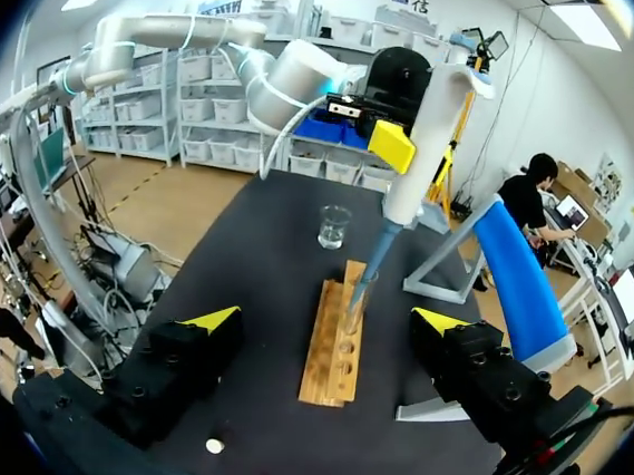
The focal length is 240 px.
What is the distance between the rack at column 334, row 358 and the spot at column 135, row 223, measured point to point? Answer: Approximately 198.2 cm.
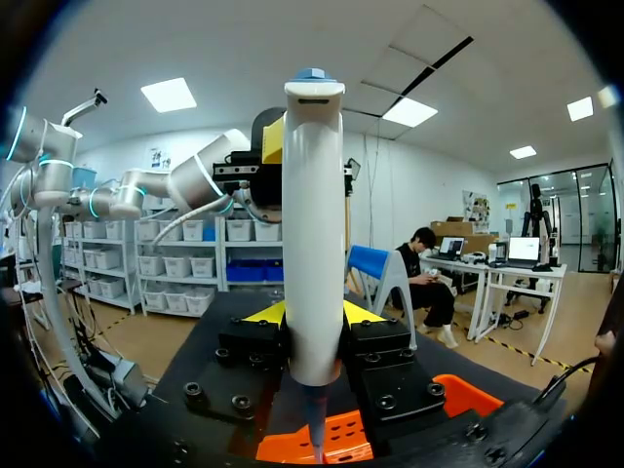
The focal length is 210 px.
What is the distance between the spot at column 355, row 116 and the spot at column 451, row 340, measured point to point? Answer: Approximately 292.6 cm.
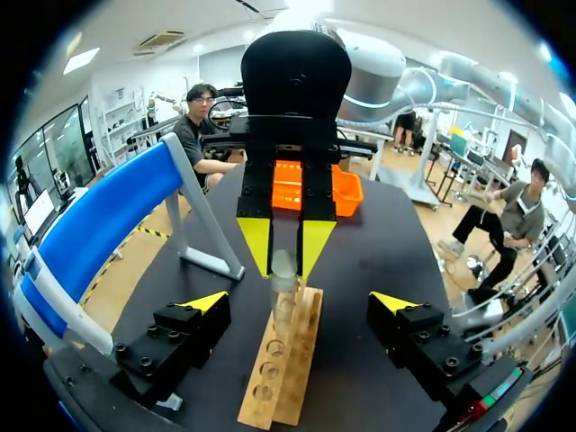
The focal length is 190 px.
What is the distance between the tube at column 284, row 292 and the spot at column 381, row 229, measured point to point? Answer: Approximately 41.9 cm.
